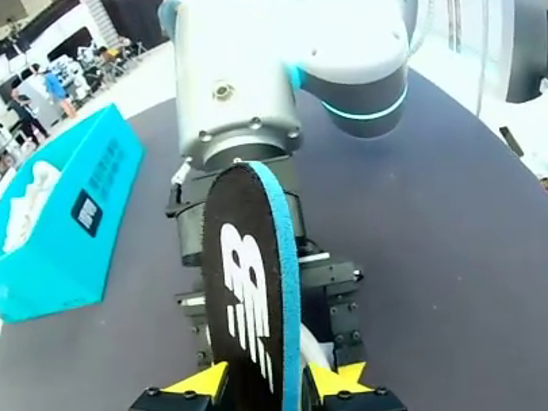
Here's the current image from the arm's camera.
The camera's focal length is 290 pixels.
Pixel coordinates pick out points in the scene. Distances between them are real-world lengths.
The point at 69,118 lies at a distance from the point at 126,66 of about 1742 millimeters.
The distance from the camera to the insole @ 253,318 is 101 millimeters.
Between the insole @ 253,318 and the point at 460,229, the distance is 274 millimeters.
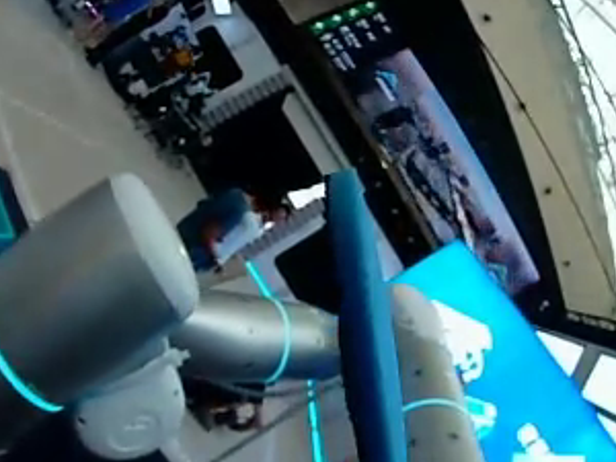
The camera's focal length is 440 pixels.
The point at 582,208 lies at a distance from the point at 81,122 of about 6274 millimeters.
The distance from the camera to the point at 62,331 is 189 millimeters.
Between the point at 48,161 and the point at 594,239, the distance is 6401 millimeters.
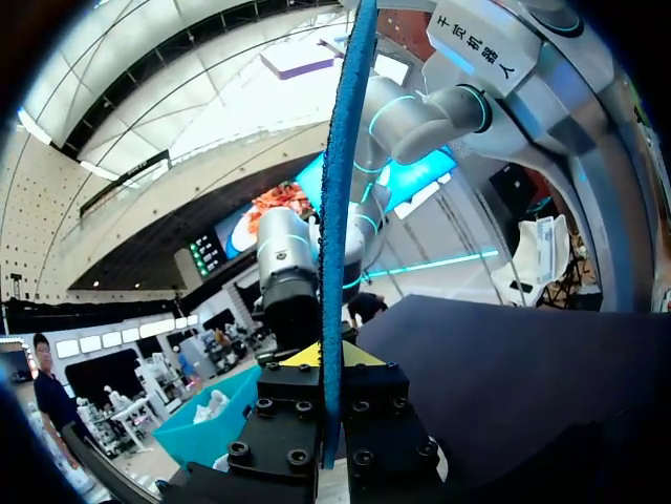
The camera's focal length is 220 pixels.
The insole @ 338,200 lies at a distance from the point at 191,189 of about 6272 millimeters.
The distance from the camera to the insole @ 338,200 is 63 millimeters.
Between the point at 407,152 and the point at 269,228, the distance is 279 millimeters.
